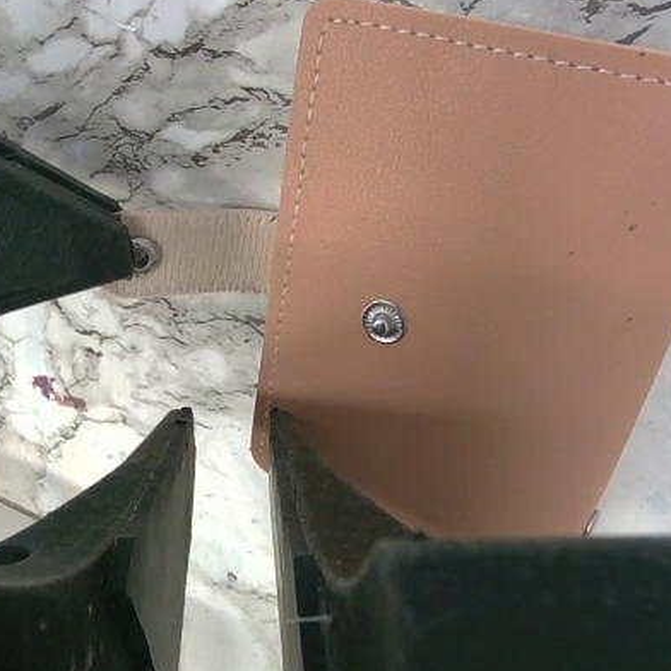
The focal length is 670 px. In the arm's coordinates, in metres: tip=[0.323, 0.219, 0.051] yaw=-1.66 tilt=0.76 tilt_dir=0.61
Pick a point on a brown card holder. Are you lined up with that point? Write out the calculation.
Brown card holder: pixel (522, 187)
Spot straight below the gripper: (240, 419)
Offset right in the picture ≈ 0.055 m
Offset up in the picture ≈ 0.053 m
Picture right, in the arm's axes = (cos(yaw), sin(yaw)) = (cos(-1.66), sin(-1.66)) = (-0.089, -0.996)
Picture up, in the arm's axes = (-sin(yaw), cos(yaw)) = (0.996, -0.089)
Move = offset right * picture right + offset up * picture up = 0.055 * (-0.089, -0.996) + 0.053 * (0.996, -0.089) = (0.048, -0.059) m
Target = tip + move = (0.323, 0.219) + (0.048, -0.059) = (0.371, 0.160) m
Length of the move = sqrt(0.048^2 + (-0.059)^2) = 0.076 m
Lined up (within 0.02 m)? 0.076 >= 0.02, so no
